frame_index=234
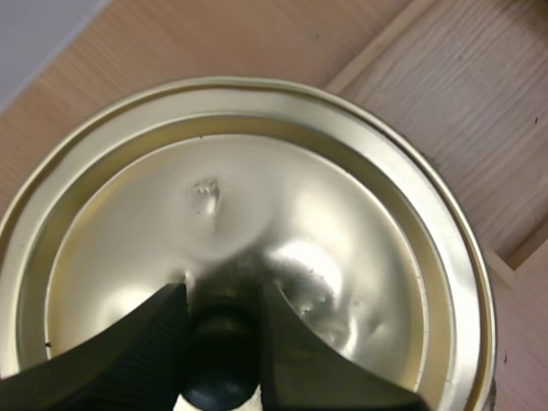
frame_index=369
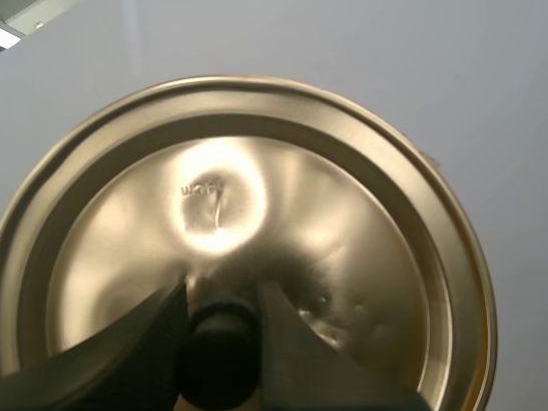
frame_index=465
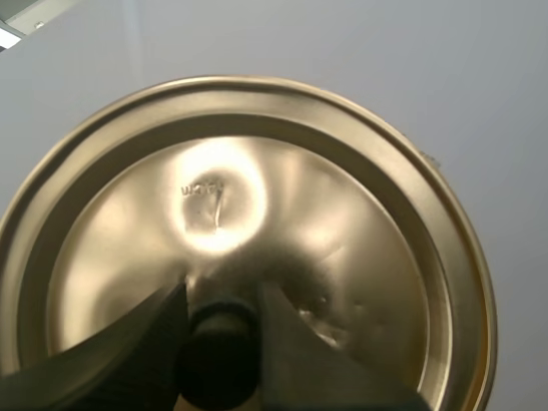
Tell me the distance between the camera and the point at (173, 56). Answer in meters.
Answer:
Approx. 0.368 m.
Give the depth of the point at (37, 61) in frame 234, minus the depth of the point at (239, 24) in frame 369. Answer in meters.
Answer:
-0.117 m.
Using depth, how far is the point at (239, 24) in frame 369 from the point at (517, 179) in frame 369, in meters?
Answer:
Approx. 0.299 m.
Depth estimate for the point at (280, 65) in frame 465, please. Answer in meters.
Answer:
Approx. 0.372 m.
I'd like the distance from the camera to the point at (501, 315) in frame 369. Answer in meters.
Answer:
Approx. 0.381 m.
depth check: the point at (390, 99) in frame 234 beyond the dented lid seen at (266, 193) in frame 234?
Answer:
Yes.
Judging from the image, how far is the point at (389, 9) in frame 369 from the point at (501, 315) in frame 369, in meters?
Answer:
Approx. 0.312 m.
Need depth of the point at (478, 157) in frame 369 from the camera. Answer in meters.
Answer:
Approx. 0.370 m.
